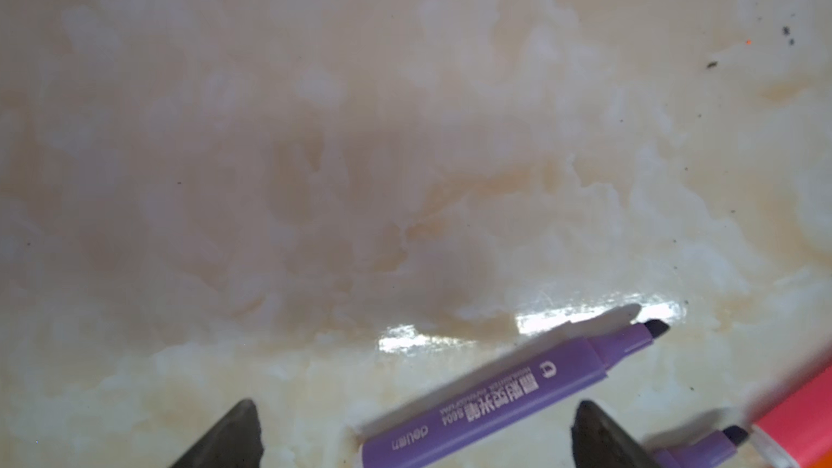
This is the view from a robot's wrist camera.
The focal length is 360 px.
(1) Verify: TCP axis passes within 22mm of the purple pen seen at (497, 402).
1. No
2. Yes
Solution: 1
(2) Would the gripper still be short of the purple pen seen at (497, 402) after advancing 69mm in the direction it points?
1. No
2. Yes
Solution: 1
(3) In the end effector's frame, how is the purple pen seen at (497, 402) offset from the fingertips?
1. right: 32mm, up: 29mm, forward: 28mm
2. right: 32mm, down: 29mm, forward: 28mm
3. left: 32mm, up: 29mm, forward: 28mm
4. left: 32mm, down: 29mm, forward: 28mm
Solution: 2
